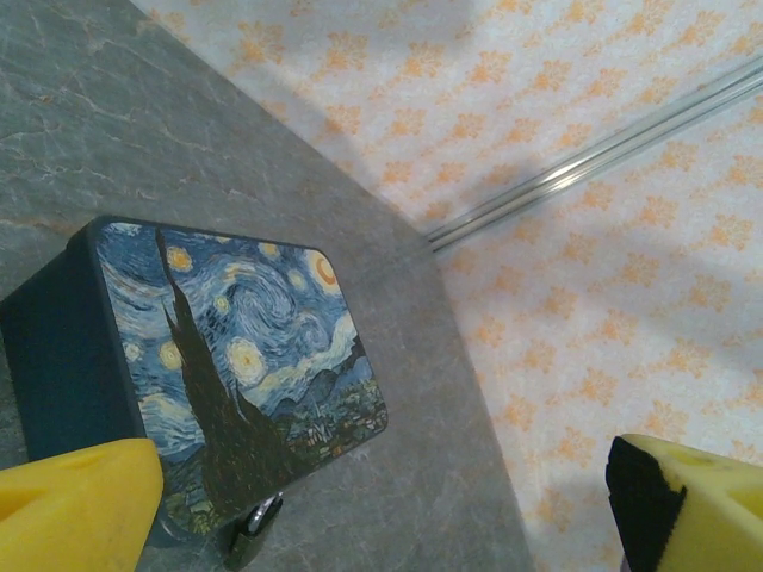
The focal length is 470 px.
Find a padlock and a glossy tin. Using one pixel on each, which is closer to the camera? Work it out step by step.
Padlock: at (253, 530), depth ≈ 23.6 cm
Glossy tin: at (227, 381), depth ≈ 20.2 cm
Comparison: 20.2 < 23.6
Closer: glossy tin
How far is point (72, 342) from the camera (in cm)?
17.8
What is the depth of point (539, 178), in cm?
79.8
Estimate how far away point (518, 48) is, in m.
0.572
